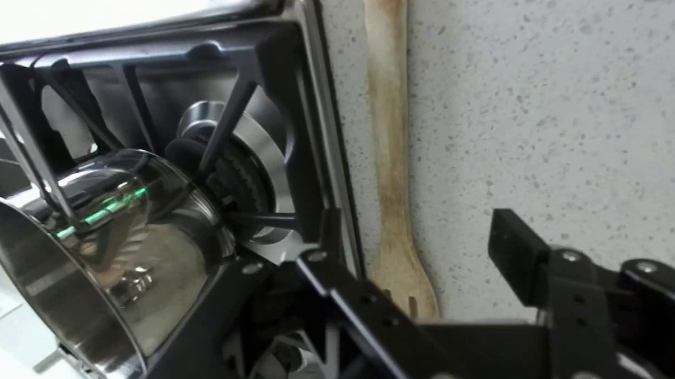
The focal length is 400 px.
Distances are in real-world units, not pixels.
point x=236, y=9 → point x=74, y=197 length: 15.6 cm.
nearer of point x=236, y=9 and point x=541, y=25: Point x=541, y=25.
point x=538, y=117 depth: 20.6 cm.
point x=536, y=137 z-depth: 21.1 cm.
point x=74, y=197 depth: 25.5 cm.
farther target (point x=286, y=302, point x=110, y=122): Point x=110, y=122.
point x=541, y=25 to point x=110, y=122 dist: 38.1 cm.
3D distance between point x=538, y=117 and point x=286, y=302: 16.5 cm.
